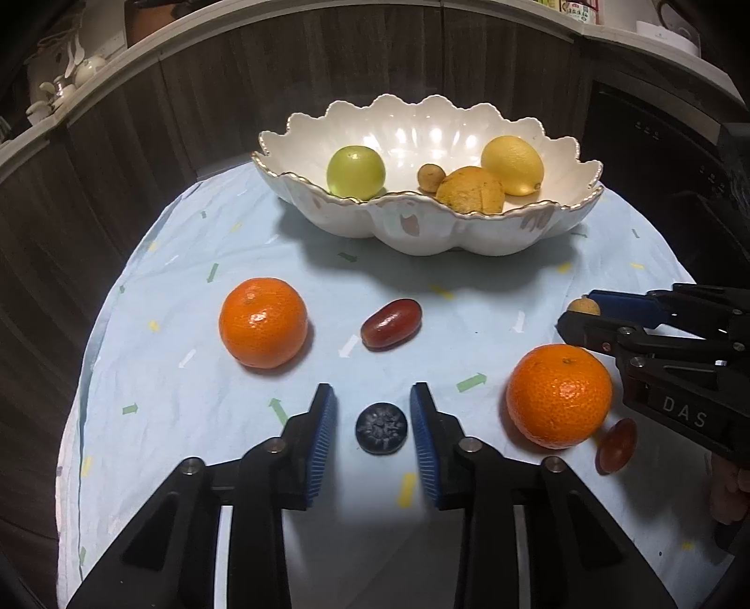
From the lens, the green fruit at (355,172) is about 19 centimetres away.
The physical width of the dark blueberry comes out to 2 centimetres.
The range from the camera to the dark blueberry is 11 centimetres.
